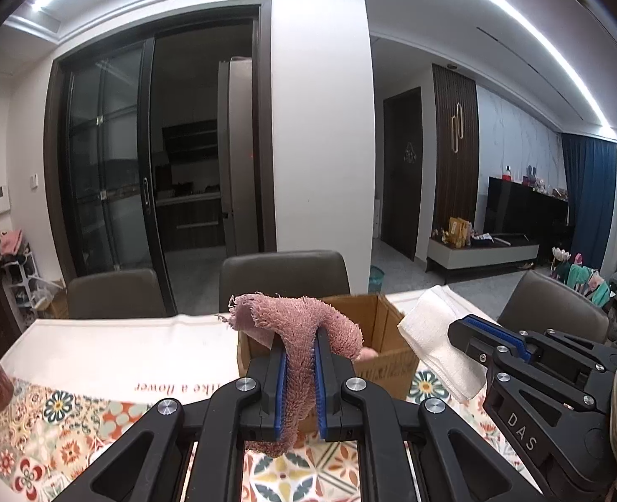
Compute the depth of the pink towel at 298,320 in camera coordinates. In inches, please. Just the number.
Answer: 4.1
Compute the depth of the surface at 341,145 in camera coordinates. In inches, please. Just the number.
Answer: 53.2
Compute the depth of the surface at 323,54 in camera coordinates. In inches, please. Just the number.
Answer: 45.4
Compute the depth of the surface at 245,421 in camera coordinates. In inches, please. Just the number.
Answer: 2.4
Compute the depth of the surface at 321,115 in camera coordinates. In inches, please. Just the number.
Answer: 50.3
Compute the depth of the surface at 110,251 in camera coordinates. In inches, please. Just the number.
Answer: 52.8
